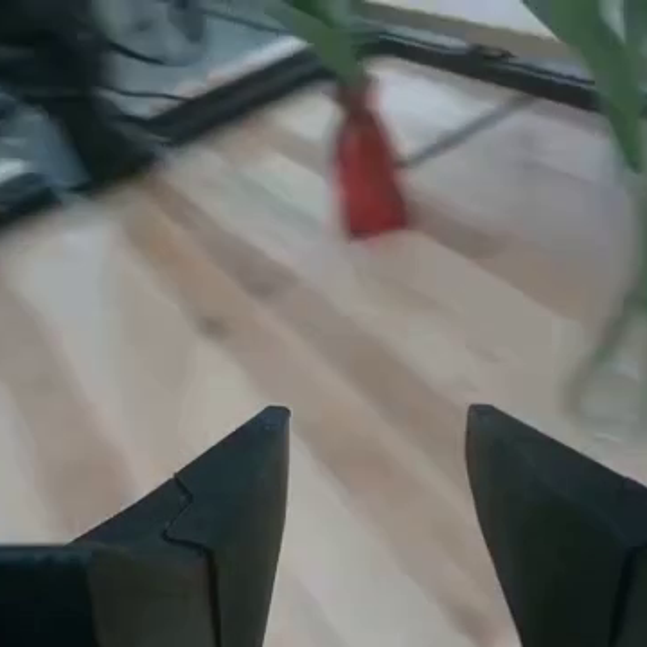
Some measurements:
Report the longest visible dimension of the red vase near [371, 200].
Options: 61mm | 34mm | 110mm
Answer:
110mm
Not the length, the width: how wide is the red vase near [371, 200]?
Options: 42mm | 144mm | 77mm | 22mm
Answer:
42mm
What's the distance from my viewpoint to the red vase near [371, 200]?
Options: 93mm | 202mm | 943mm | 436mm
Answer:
436mm
